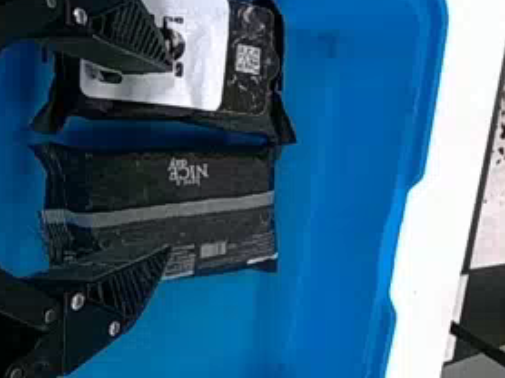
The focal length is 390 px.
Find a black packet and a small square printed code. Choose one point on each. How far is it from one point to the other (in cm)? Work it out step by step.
Black packet: pixel (133, 202), depth ~ 19.4 cm
Small square printed code: pixel (247, 53), depth ~ 20.3 cm
Offset in the image plane ~ 9.4 cm
Depth offset = 20.3 - 19.4 = 0.9 cm
Straight-line distance = sqrt(offset in the image plane**2 + depth offset**2) = sqrt(9.4**2 + 0.9**2) = 9.4 cm
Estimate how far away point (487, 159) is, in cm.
169.0
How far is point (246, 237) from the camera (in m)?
0.23
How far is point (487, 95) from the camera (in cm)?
38.8
